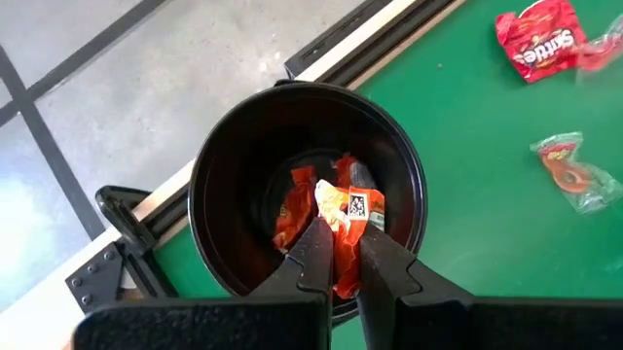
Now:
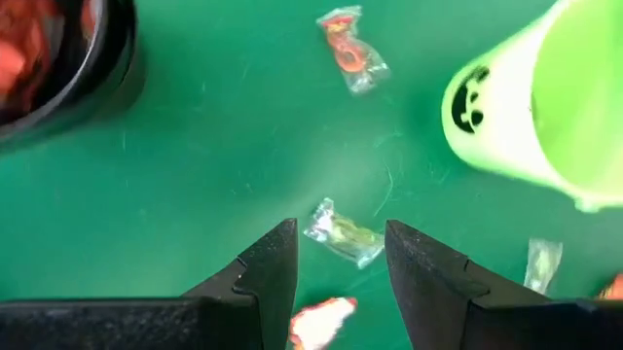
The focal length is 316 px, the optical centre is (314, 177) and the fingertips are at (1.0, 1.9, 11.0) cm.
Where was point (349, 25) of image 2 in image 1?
[572, 151]
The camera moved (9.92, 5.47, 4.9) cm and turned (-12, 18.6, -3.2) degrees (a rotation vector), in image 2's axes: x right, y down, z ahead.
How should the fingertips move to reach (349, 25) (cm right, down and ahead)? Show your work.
In image 1: (572, 151)
Lens distortion: small
Without the rotation = (572, 151) rotated by (12, -18.6, 3.2) degrees = (440, 103)
Shift in x = 440 - 349 = 91 px
Pixels from centre = 440 - 314 = 126 px
Depth = (focal length × move right - pixels from centre × move ahead) / shift = (316 × 9.92 - 126 × 4.9) / 91 = (3134.72 - 617.4) / 91 = 2517.32 / 91 = 27.7 cm
Right of the camera = (x - centre x) × depth / focal length = (349 - 314) × 27.7 / 316 = 3.1 cm
Down from the camera = (y - centre y) × depth / focal length = (25 - 177) × 27.7 / 316 = -13.3 cm
From the fingertips = (right, down, depth) - fingertips = (3.1, -13.3, 27.7) - (1.0, 1.9, 11.0) = (2.1, -15.2, 16.7) cm
Is that point where the fingertips would close? no
